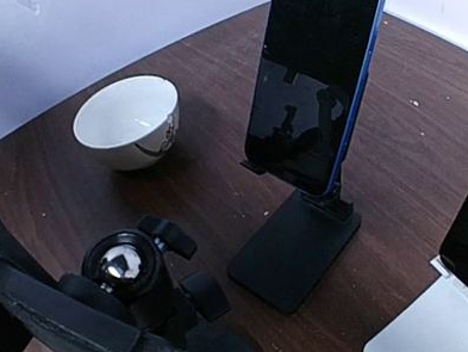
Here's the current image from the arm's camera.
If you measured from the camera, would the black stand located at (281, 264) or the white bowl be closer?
I'd say the black stand.
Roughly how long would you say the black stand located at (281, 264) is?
I'd say 4.3 in.
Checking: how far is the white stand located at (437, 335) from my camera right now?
Roughly 10.8 in.
